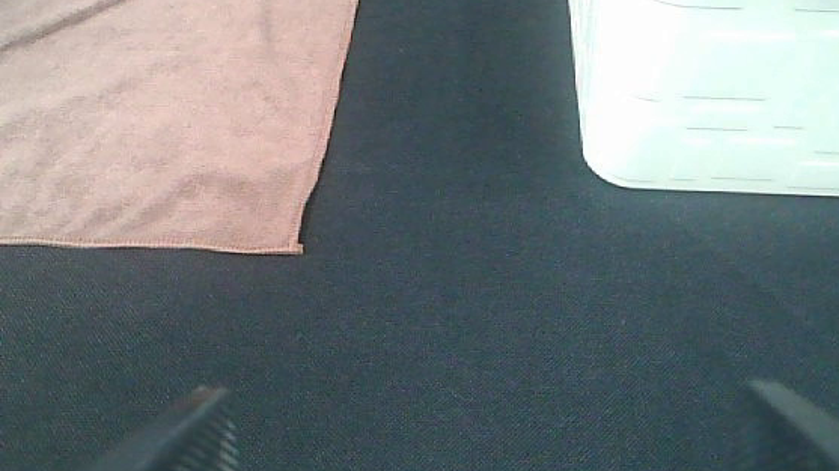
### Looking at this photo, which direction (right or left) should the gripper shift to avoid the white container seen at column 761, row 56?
Left

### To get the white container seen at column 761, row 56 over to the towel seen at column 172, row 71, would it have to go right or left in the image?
Left

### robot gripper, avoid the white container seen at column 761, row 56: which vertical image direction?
Down

